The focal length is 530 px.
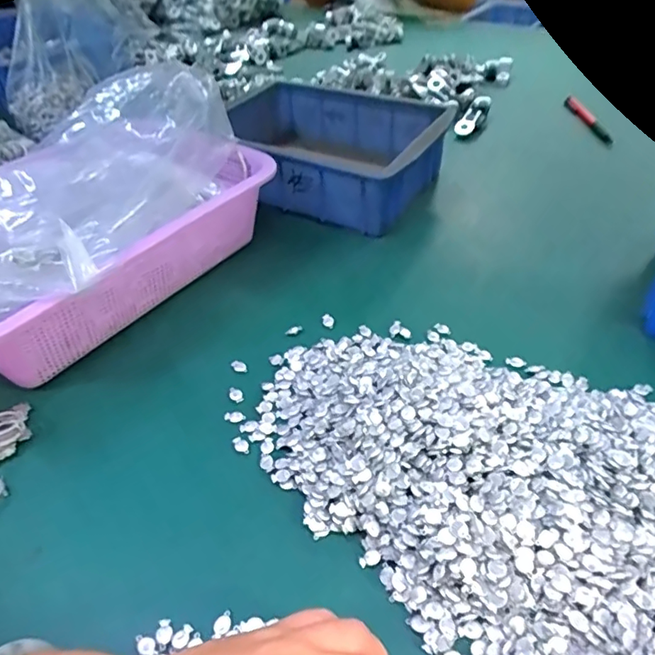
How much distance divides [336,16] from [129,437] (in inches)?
36.13

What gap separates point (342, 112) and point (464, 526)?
510mm

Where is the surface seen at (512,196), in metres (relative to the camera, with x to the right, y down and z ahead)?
(0.199, -0.142, 0.570)

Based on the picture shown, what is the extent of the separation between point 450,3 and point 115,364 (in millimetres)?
1239

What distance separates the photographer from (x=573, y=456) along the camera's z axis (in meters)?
0.297

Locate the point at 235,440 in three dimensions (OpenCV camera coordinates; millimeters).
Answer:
(-60, 74, 346)

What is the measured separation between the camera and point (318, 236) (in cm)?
52.0

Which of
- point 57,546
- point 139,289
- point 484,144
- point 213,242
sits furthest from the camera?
point 484,144

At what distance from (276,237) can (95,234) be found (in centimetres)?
19.6

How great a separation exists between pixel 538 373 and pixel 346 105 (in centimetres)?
40.7

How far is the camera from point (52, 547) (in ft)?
1.000

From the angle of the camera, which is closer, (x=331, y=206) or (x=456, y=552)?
(x=456, y=552)

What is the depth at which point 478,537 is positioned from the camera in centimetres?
26.9

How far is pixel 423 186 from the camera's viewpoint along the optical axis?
22.55 inches

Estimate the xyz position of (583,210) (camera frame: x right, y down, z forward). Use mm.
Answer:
(262, -120, 544)

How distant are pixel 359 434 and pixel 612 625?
15.3 cm

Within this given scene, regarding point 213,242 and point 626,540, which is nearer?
point 626,540

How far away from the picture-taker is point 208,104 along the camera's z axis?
1.461 feet

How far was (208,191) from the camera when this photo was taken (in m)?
0.470

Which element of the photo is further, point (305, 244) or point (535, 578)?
point (305, 244)

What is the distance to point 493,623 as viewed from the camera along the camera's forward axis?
26.0 cm

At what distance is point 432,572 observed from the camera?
269mm

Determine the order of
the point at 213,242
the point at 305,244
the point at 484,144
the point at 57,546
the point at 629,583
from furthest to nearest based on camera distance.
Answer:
the point at 484,144, the point at 305,244, the point at 213,242, the point at 57,546, the point at 629,583
